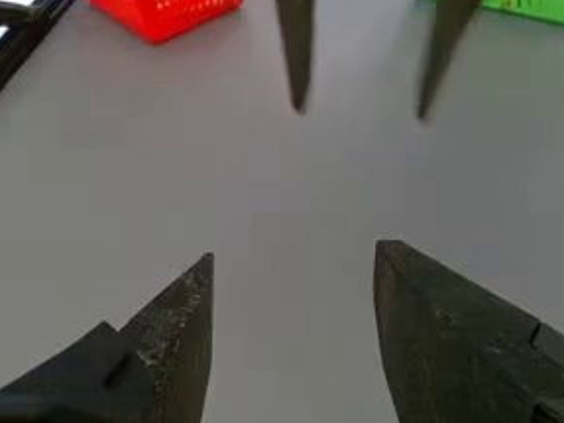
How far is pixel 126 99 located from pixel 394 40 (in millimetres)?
191

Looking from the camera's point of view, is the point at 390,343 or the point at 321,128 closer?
the point at 390,343

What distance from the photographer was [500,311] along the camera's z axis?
0.263ft

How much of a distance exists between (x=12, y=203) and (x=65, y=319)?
0.101 metres

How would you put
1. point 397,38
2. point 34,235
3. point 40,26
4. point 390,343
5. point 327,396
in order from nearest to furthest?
point 390,343 → point 327,396 → point 34,235 → point 397,38 → point 40,26

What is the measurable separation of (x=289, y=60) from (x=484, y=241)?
0.135 meters

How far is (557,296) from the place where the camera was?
285 mm

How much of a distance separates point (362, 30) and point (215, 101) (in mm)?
127

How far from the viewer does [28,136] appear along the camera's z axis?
407 millimetres

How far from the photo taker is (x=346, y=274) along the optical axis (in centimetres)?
30.3

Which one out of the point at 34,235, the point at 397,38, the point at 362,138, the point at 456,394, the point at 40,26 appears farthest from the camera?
the point at 40,26

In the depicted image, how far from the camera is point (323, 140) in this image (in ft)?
1.230

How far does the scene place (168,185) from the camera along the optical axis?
0.360 meters

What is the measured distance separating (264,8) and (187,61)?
0.089 m

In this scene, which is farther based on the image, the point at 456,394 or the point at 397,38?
the point at 397,38

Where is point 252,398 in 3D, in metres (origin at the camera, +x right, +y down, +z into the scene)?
(-0.013, 0.075, 0.262)

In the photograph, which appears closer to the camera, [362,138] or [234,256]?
[234,256]

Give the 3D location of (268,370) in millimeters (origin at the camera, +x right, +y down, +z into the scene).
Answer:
(-7, 66, 270)

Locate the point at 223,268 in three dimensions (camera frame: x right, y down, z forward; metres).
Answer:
(-0.030, 0.027, 0.312)

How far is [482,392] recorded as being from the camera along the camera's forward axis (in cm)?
7.1

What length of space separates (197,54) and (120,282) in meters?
0.214

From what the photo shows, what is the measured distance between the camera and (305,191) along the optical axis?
0.346 metres

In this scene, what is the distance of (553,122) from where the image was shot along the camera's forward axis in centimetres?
36.8
